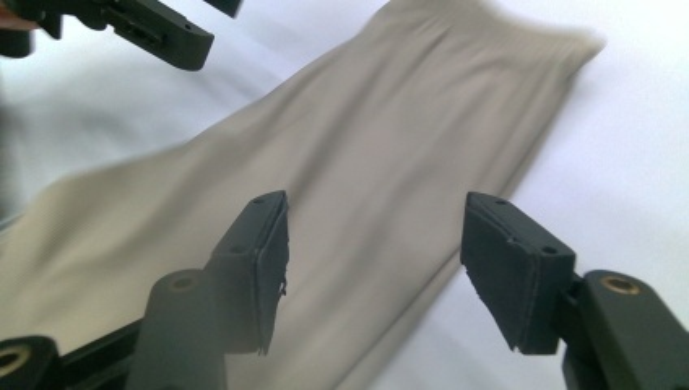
<question>What is the direct line distance between point (x=426, y=225) and the trousers near (x=366, y=147)?</question>
<answer>Approximately 60 millimeters</answer>
<question>Depth check: is point (x=623, y=260) in front of the trousers near (x=366, y=147) from the camera's point of view?</question>
<answer>Yes</answer>
<question>How much more distant from the viewpoint is point (x=392, y=96) than point (x=73, y=338)?</question>
<answer>Approximately 64 millimeters</answer>
